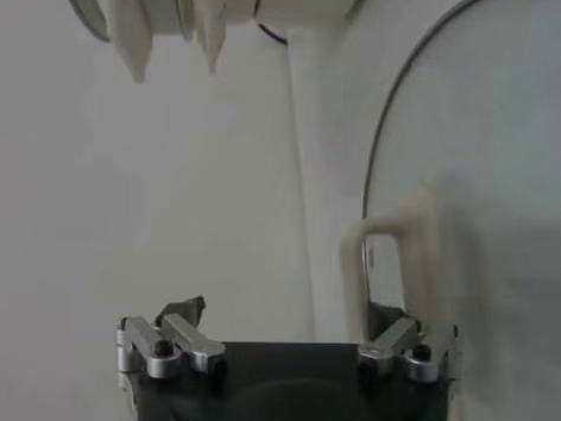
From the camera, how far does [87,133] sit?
1.825 ft

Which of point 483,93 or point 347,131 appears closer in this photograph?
point 483,93

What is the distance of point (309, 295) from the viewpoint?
1.894 feet

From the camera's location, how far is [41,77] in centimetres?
55.2

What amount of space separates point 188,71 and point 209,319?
37.0 cm

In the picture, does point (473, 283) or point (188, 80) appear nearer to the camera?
point (473, 283)

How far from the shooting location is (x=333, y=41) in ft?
1.278

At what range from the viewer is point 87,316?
534 mm

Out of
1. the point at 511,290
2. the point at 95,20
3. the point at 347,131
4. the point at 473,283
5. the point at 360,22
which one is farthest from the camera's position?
the point at 347,131

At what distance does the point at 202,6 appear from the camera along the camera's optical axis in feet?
0.841

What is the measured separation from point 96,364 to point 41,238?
0.630 feet

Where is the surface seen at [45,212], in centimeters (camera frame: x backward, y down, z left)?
(-53.8, 0.3, 33.2)

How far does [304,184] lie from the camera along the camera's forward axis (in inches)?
22.07

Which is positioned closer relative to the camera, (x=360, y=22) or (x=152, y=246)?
(x=360, y=22)

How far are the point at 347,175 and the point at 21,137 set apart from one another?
0.467 metres

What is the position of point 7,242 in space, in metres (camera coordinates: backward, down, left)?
(-0.526, 0.044, 0.379)

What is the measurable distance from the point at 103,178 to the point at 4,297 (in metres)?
0.210

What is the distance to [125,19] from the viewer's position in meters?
0.255

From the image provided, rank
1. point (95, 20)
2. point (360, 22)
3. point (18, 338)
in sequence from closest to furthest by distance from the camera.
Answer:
point (95, 20) < point (360, 22) < point (18, 338)

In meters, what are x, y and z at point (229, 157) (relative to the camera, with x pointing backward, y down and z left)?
(-0.586, -0.079, 0.076)

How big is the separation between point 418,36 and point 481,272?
14.4cm

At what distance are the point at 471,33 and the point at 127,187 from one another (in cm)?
48.4

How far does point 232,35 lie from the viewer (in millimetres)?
605
